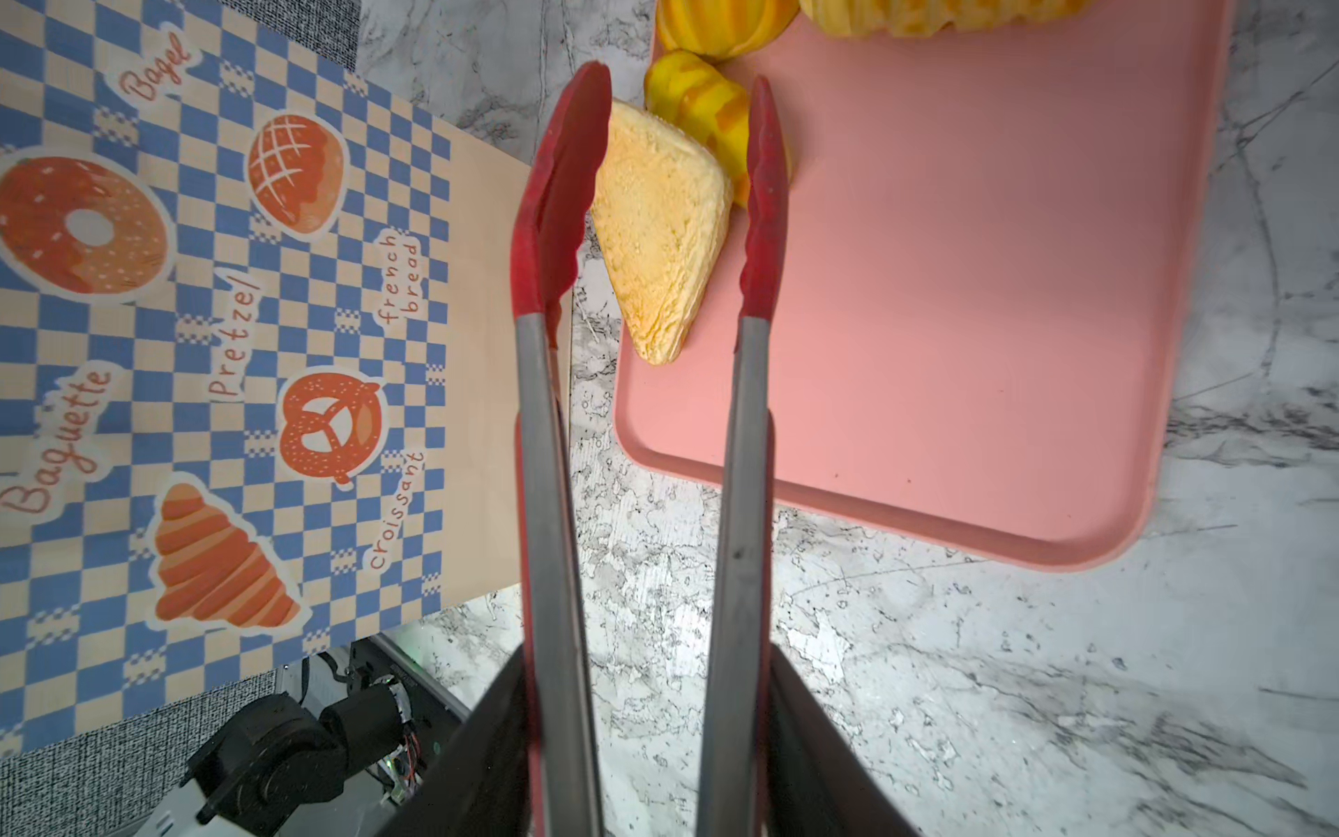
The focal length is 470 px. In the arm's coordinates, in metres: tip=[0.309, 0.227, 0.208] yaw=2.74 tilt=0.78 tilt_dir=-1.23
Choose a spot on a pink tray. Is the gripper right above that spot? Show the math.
Pink tray: pixel (1001, 161)
Going straight down, the gripper lands at: (644, 670)
Gap right in the picture ≈ 0.079 m
Gap up in the picture ≈ 0.166 m
Picture right, in the arm's axes = (cos(yaw), sin(yaw)) = (cos(2.74), sin(2.74)) = (-0.920, 0.391)
Picture up, in the arm's axes = (-sin(yaw), cos(yaw)) = (-0.391, -0.920)
Move = gap right × picture right + gap up × picture up = 0.079 × (-0.920, 0.391) + 0.166 × (-0.391, -0.920) = (-0.138, -0.122) m
New position = tip + move = (0.309, 0.227) + (-0.138, -0.122) = (0.171, 0.105) m
Distance to move = √((-0.138)² + (-0.122)²) = 0.184 m
Lined up (within 0.02 m)? 0.184 ≥ 0.02, so no
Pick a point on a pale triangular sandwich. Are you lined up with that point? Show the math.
Pale triangular sandwich: pixel (662, 184)
Going straight down, the gripper lands at: (644, 670)
Gap right in the picture ≈ -0.075 m, ignoring height (the point only appears right of the landing spot because of the viewpoint)
Gap up in the picture ≈ 0.177 m
Picture right, in the arm's axes = (cos(yaw), sin(yaw)) = (cos(2.74), sin(2.74)) = (-0.920, 0.391)
Picture up, in the arm's axes = (-sin(yaw), cos(yaw)) = (-0.391, -0.920)
Move = gap right × picture right + gap up × picture up = -0.075 × (-0.920, 0.391) + 0.177 × (-0.391, -0.920) = (0.000, -0.192) m
New position = tip + move = (0.309, 0.227) + (0.000, -0.192) = (0.309, 0.035) m
Distance to move = √(0.000² + (-0.192)²) = 0.192 m
Lined up (within 0.02 m)? 0.192 ≥ 0.02, so no
